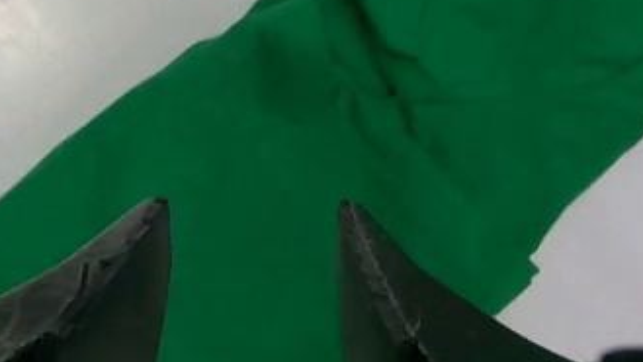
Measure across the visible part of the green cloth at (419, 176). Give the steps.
Actual size ≈ 17.6 cm
Edge pixels: (258, 4), (523, 287)
Size in pixels = sqrt((523 - 258)^2 + (287 - 4)^2) = 388 px
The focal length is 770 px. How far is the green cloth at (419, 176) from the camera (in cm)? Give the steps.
Distance = focal length * actual size / size in pixels = 770 * 17.6 / 388 = 34.9 cm
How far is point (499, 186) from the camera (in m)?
0.361
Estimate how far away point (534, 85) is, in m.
0.373
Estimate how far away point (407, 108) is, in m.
0.342
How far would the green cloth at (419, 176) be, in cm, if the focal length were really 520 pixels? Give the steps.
Distance = focal length * actual size / size in pixels = 520 * 17.6 / 388 = 23.6 cm
